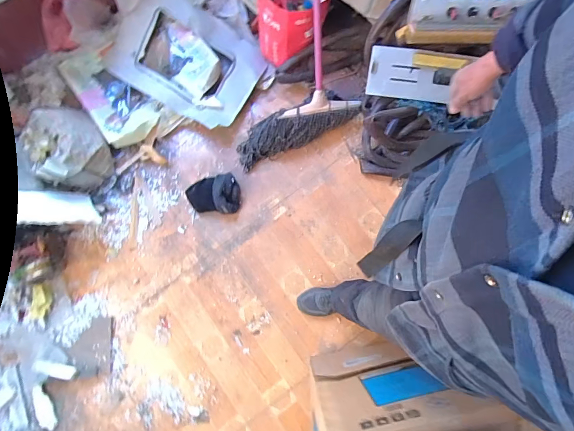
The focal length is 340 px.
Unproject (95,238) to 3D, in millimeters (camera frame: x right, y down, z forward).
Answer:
(-780, 94, 1397)

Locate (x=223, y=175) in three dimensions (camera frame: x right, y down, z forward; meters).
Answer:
(-0.258, -0.163, 1.388)

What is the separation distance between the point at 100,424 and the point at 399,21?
1.85 metres

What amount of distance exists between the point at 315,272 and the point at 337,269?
8.8 cm

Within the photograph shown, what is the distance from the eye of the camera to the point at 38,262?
4.105 ft

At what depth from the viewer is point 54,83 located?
1.49m

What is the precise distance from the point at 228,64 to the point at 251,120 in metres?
0.25

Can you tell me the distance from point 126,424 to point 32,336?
0.48 meters

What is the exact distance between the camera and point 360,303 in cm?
85.7

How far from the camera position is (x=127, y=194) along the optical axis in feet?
4.71

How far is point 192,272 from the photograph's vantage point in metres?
1.39

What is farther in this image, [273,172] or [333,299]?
[273,172]

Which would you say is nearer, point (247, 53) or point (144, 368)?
point (144, 368)

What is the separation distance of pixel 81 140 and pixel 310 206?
0.92 m

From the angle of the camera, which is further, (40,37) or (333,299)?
(40,37)

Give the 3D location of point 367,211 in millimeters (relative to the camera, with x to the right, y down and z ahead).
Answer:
(338, -17, 1434)

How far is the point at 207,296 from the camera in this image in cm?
137.8

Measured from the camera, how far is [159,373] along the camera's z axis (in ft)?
4.36

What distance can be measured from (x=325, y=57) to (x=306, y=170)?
20.28 inches

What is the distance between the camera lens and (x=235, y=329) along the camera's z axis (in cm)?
135.4

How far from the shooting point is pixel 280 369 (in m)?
1.33
